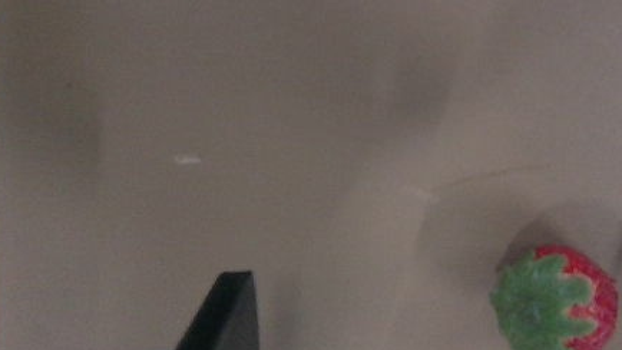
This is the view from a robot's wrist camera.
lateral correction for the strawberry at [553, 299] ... 1.0in right.
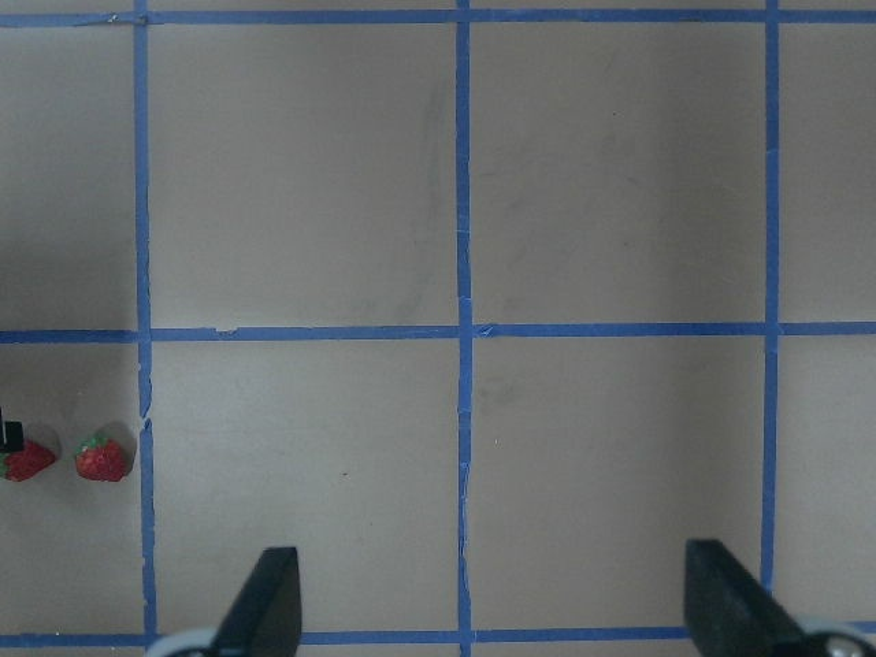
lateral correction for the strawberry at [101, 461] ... 10.3in left.
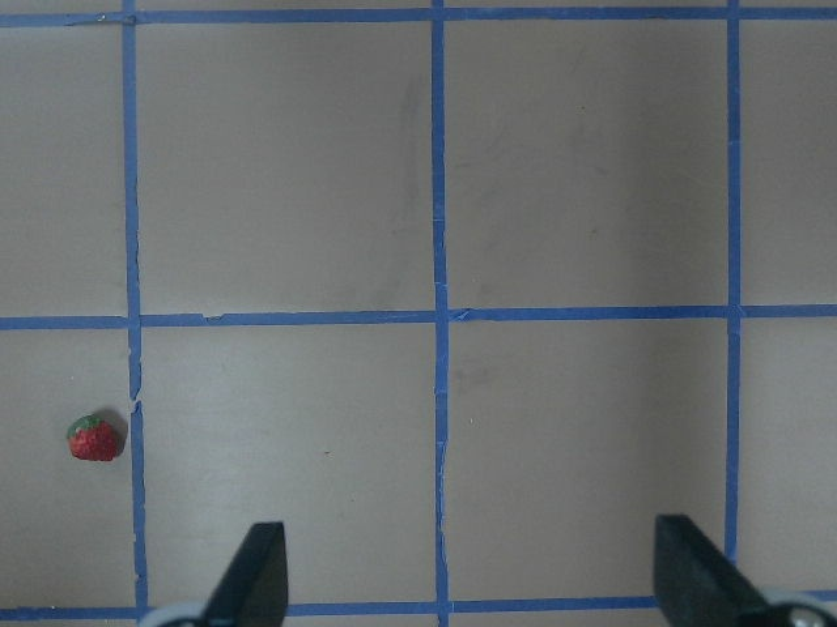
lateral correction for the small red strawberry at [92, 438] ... 10.5in left.
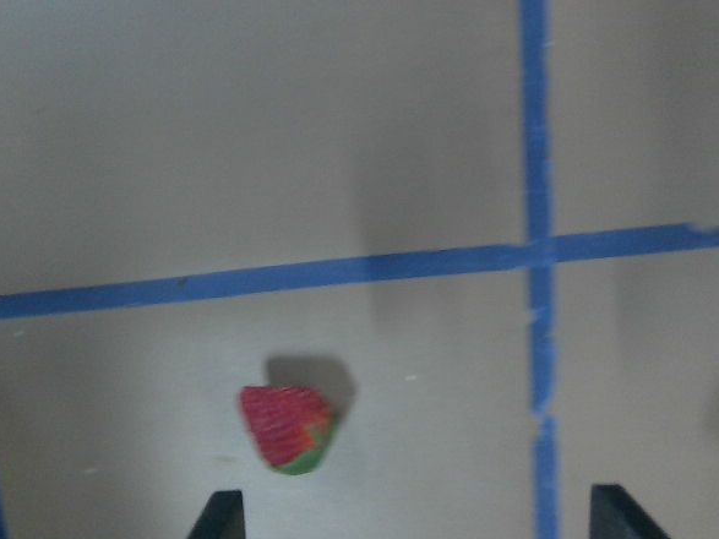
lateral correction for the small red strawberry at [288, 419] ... 1.7in left.
